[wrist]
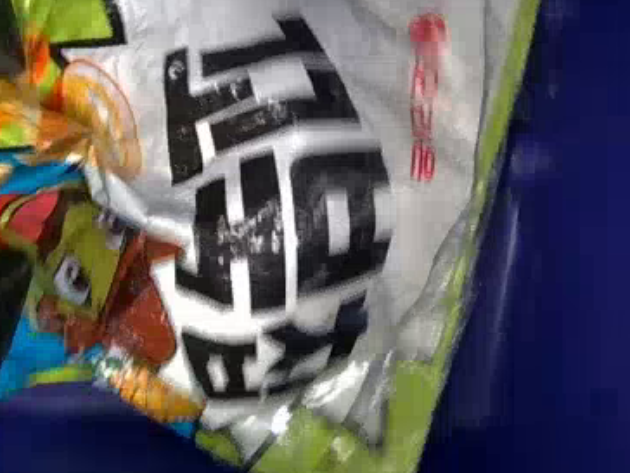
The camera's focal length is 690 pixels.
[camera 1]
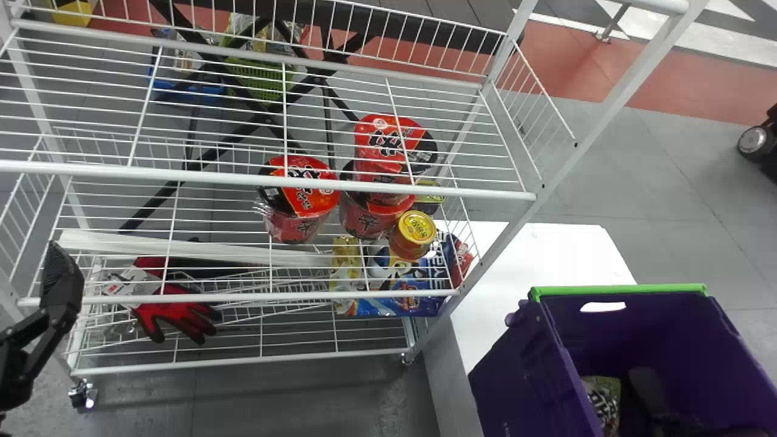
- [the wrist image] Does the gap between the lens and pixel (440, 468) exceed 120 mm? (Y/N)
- Y
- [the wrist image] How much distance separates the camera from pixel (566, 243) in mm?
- approx. 204 mm
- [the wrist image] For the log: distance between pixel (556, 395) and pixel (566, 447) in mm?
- approx. 14 mm
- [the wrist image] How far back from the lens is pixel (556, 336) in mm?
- approx. 210 mm
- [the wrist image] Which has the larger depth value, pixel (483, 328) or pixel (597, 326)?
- pixel (483, 328)
